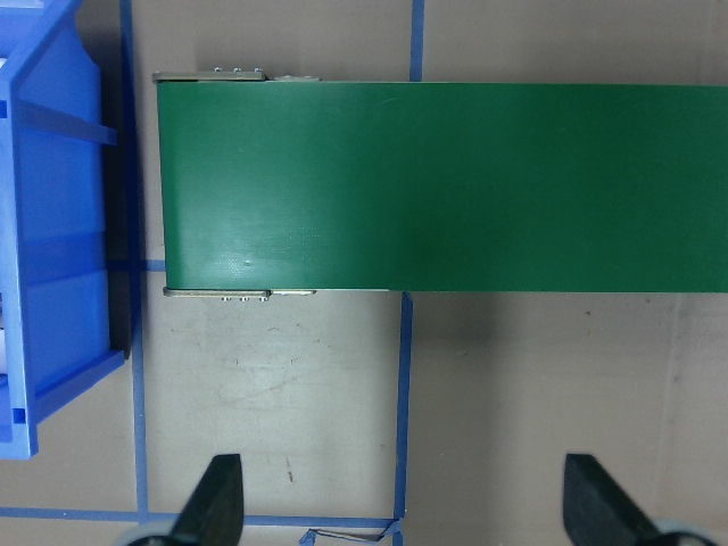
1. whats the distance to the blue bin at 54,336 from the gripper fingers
About 32.0 cm from the blue bin at 54,336.
